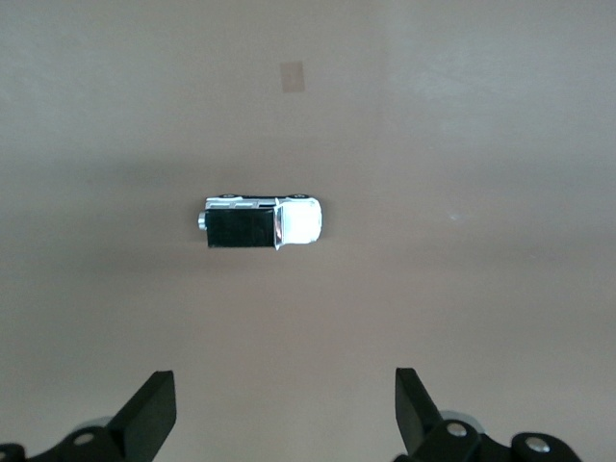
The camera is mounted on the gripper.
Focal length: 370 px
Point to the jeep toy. (262,222)
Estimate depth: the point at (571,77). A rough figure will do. 16 inches
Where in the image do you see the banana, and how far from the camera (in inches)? I don't see the banana anywhere in the frame.
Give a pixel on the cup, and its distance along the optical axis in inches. I can't see the cup here.
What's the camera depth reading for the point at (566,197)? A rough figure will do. 17 inches
